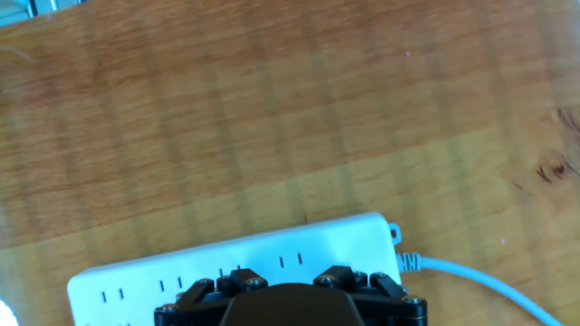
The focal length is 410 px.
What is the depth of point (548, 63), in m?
0.29
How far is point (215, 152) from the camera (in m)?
0.30
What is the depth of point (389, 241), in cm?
27.0
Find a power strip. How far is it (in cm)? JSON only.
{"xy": [118, 291], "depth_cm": 28.0}
